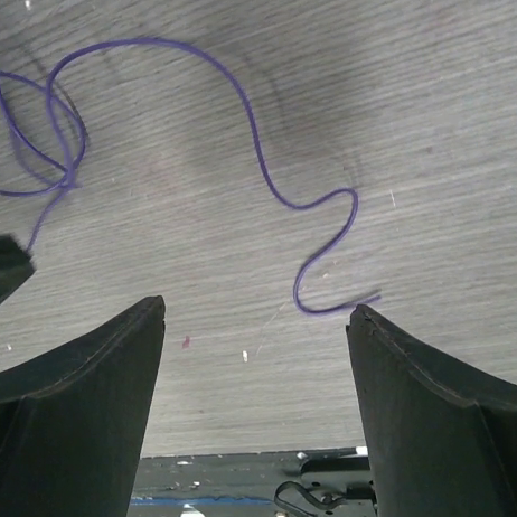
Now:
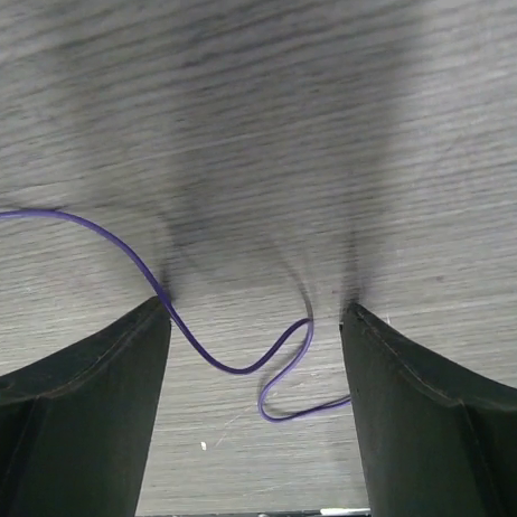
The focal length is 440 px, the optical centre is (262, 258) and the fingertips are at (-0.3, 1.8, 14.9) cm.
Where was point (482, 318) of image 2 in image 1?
[472, 192]
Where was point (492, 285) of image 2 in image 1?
[474, 155]
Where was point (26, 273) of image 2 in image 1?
[112, 164]
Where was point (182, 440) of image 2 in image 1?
[226, 349]
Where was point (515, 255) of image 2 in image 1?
[487, 122]
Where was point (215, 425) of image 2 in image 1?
[254, 329]
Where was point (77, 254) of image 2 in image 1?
[152, 142]
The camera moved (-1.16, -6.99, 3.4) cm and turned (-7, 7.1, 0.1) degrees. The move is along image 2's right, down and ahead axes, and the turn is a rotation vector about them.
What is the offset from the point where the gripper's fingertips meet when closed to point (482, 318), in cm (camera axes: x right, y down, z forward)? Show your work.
Match in image 1: (472, 192)
Lens distortion: small
Corrected for the turn = (472, 192) rotated by (7, -7.1, -0.1) degrees = (413, 140)
Shift in y = 140 - 318 = -178 px
Pixels from centre = 140 - 258 = -118 px
Depth = (focal length × move down - pixels from centre × move ahead) / shift = (440 × (-6.99) - (-118) × 3.4) / (-178) = (-3075.6 - (-401.2)) / (-178) = -2674.4 / (-178) = 15.0 cm
Right of the camera = (x - centre x) × depth / focal length = (482 - 262) × 15.0 / 440 = 7.5 cm
Down from the camera = (y - centre y) × depth / focal length = (318 - 258) × 15.0 / 440 = 2.0 cm
From the fingertips = (right, down, depth) - fingertips = (7.5, 2.0, 15.0) - (-0.3, 1.8, 14.9) = (7.8, 0.2, 0.1) cm
Between the fingers? no
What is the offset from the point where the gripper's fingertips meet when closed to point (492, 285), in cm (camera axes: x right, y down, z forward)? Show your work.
Match in image 1: (474, 155)
Lens distortion: small
Corrected for the turn = (474, 155) rotated by (7, -7.1, -0.1) degrees = (416, 103)
Shift in y = 103 - 285 = -182 px
Pixels from centre = 103 - 258 = -155 px
Depth = (focal length × move down - pixels from centre × move ahead) / shift = (440 × (-6.99) - (-155) × 3.4) / (-182) = (-3075.6 - (-527)) / (-182) = -2548.6 / (-182) = 14.0 cm
Right of the camera = (x - centre x) × depth / focal length = (492 - 262) × 14.0 / 440 = 7.3 cm
Down from the camera = (y - centre y) × depth / focal length = (285 - 258) × 14.0 / 440 = 0.9 cm
From the fingertips = (right, down, depth) - fingertips = (7.3, 0.9, 14.0) - (-0.3, 1.8, 14.9) = (7.6, -0.9, -0.9) cm
Between the fingers? no
